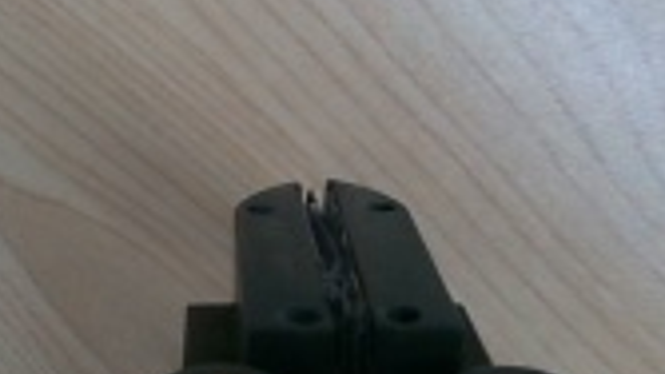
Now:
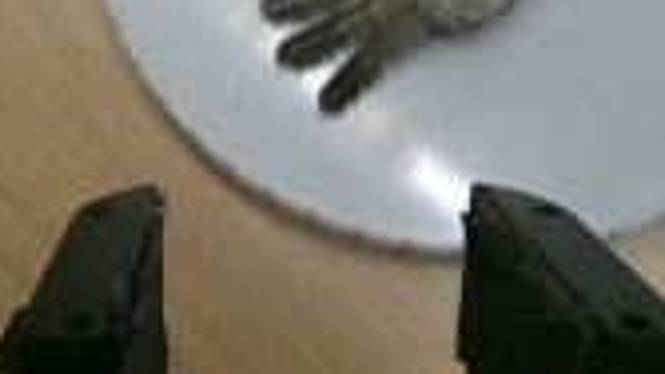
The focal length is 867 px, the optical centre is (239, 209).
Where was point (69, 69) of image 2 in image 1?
out of view
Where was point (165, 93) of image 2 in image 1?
out of view
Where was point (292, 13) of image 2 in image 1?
out of view
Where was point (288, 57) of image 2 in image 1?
out of view
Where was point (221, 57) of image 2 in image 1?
out of view
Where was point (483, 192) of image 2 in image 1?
on the gripper
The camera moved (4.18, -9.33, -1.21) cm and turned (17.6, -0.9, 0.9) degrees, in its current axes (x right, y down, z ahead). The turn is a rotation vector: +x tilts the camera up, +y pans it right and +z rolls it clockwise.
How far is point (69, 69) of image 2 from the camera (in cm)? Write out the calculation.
Match in image 1: out of view, so can't triangulate
Depth by eye ≈ 20.1 cm
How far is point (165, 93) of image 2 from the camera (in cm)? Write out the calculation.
Match in image 1: out of view, so can't triangulate
Depth by eye ≈ 19.0 cm
